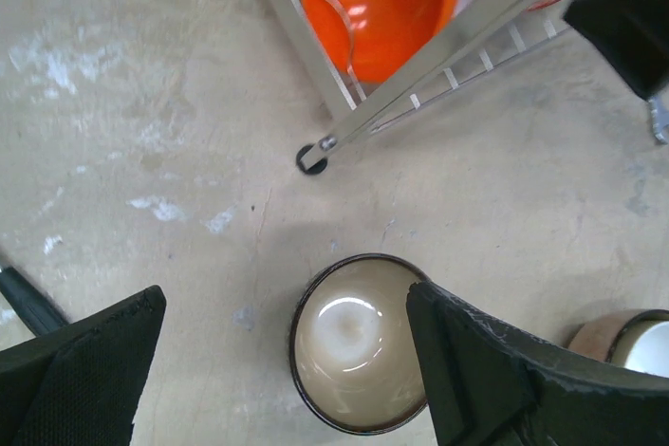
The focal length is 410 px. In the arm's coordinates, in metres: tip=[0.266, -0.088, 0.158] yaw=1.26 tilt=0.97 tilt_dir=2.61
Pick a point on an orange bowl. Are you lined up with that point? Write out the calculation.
Orange bowl: pixel (399, 18)
Where the gripper would land if lowered vertically: (238, 277)
Gap right in the picture ~ 0.092 m
Gap up in the picture ~ 0.172 m
Picture right, in the arm's axes = (cos(yaw), sin(yaw)) = (cos(1.26), sin(1.26)) = (0.306, 0.952)
Picture up, in the arm's axes = (-sin(yaw), cos(yaw)) = (-0.952, 0.306)
Move = gap right * picture right + gap up * picture up = 0.092 * (0.306, 0.952) + 0.172 * (-0.952, 0.306) = (-0.136, 0.140) m
Target = tip + move = (0.266, -0.088) + (-0.136, 0.140) = (0.130, 0.052) m
Distance to move = sqrt((-0.136)**2 + 0.140**2) = 0.195 m
Lined up (within 0.02 m)? 0.195 >= 0.02, so no
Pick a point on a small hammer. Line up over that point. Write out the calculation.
Small hammer: pixel (32, 307)
Where the gripper would land if lowered vertically: (238, 277)
Gap right in the picture ~ -0.124 m
Gap up in the picture ~ -0.017 m
Picture right, in the arm's axes = (cos(yaw), sin(yaw)) = (cos(1.26), sin(1.26)) = (0.306, 0.952)
Picture up, in the arm's axes = (-sin(yaw), cos(yaw)) = (-0.952, 0.306)
Move = gap right * picture right + gap up * picture up = -0.124 * (0.306, 0.952) + (-0.017) * (-0.952, 0.306) = (-0.022, -0.123) m
Target = tip + move = (0.266, -0.088) + (-0.022, -0.123) = (0.244, -0.211) m
Distance to move = sqrt((-0.022)**2 + (-0.123)**2) = 0.125 m
Lined up already (within 0.02 m)? 0.125 >= 0.02, so no
